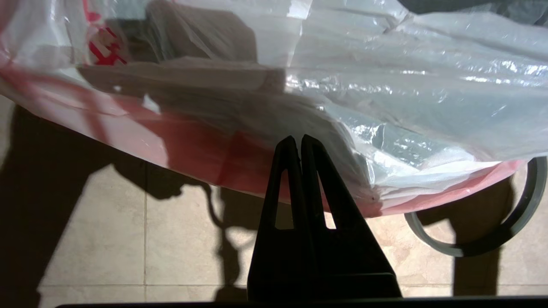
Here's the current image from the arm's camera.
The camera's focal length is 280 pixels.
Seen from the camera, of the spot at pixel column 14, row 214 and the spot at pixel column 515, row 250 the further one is the spot at pixel column 515, row 250.
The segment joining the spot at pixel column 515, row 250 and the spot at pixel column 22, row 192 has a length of 823mm.
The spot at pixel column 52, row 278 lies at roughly 412mm from the camera.
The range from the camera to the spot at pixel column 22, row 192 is 385mm.
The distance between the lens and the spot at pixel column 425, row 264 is 493mm.
